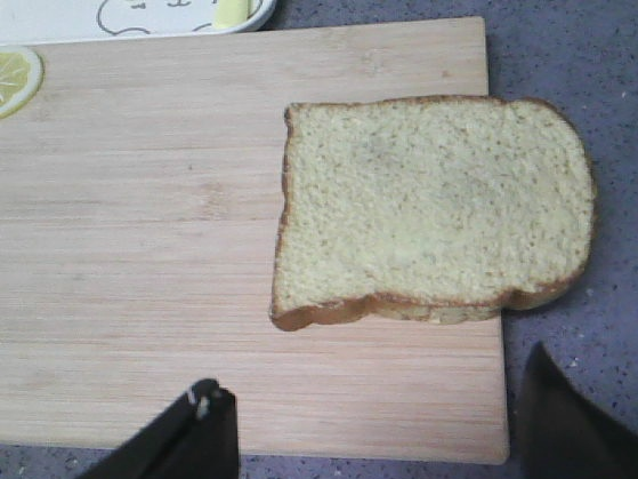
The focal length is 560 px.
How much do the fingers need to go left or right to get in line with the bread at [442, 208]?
right 0.032 m
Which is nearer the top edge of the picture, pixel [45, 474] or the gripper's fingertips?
the gripper's fingertips
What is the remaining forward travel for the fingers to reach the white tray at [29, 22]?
0.326 m
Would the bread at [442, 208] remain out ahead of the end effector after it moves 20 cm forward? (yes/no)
no
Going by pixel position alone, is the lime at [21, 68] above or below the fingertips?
above
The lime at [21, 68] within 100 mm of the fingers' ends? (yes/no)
no
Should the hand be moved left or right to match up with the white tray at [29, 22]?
left
